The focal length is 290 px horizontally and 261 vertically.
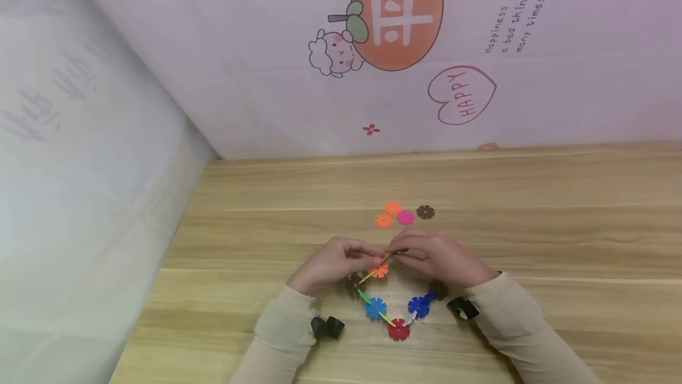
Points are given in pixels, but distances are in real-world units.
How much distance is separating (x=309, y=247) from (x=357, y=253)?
0.382 feet

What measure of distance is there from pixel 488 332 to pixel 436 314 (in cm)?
8.4

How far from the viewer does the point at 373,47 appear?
0.442 metres

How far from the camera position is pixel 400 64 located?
1.518 feet

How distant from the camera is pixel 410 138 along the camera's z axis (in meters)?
0.614

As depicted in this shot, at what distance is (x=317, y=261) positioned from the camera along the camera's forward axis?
41.7cm

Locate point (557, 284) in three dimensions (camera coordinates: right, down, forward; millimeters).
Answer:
(331, 158, 448)

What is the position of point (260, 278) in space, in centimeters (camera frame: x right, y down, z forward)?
(-14.4, 17.2, 51.6)

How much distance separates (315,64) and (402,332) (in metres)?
0.483

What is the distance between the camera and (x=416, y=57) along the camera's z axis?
449 mm

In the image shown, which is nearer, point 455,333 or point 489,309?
point 489,309

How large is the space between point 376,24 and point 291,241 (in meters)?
0.415

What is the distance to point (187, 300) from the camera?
50.3cm

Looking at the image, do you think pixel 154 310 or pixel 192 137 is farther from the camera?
pixel 192 137

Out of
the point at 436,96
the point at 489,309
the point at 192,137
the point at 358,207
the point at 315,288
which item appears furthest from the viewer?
the point at 192,137

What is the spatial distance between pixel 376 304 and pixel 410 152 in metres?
0.368

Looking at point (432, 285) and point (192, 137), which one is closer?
point (432, 285)

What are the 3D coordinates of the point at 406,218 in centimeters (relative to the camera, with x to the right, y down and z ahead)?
(12.4, 5.7, 55.1)

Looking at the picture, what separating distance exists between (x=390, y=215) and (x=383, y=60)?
29.7 cm

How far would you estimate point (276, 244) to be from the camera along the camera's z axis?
0.551m

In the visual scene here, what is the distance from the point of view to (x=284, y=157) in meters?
0.678

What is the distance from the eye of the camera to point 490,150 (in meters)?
0.619

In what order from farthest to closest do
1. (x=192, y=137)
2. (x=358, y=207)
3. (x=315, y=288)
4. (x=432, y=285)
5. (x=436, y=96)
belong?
(x=192, y=137) > (x=358, y=207) > (x=436, y=96) > (x=432, y=285) > (x=315, y=288)
